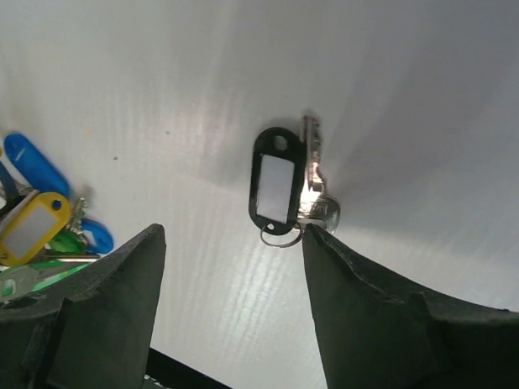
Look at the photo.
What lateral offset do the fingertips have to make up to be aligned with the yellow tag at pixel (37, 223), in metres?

0.107 m left, roughly.

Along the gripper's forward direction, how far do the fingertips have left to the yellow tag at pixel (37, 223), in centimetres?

2.8 cm forward.

